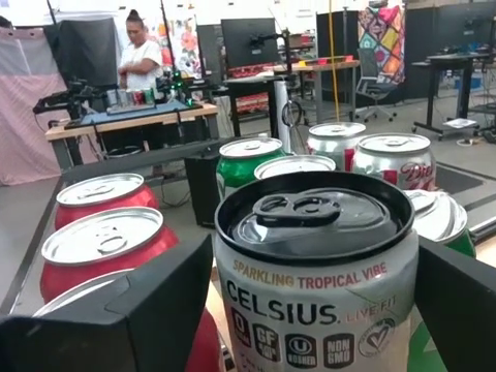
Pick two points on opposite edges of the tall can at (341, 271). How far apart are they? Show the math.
True size: about 5.1 cm
Edges: (218, 271), (416, 271)
Apparent size = 416 - 218 = 198 px
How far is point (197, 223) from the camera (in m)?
2.54
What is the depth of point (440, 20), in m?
3.65
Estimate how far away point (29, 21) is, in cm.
377.8
